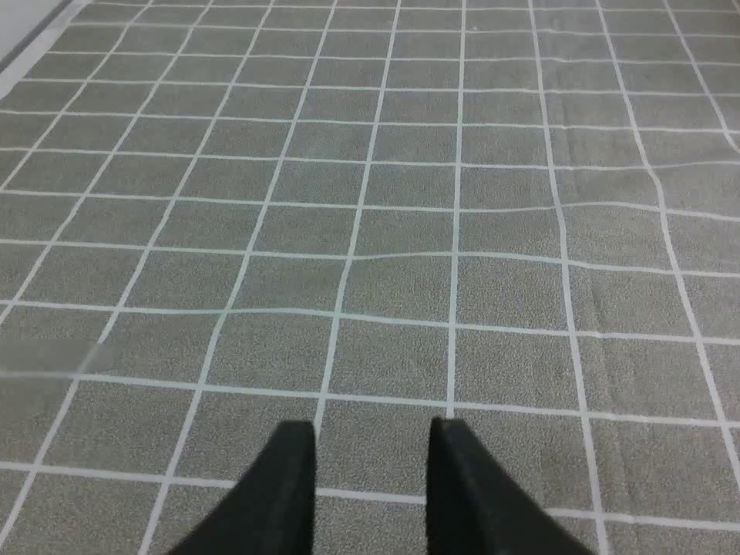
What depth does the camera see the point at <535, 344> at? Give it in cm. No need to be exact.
roughly 28 centimetres
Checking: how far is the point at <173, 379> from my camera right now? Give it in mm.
roughly 274 millimetres
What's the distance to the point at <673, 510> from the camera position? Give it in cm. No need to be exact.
roughly 23 centimetres
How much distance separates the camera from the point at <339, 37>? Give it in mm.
roughly 492 millimetres
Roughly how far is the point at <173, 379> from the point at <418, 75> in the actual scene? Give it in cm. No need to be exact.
roughly 27 centimetres
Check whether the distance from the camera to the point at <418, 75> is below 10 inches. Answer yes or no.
no
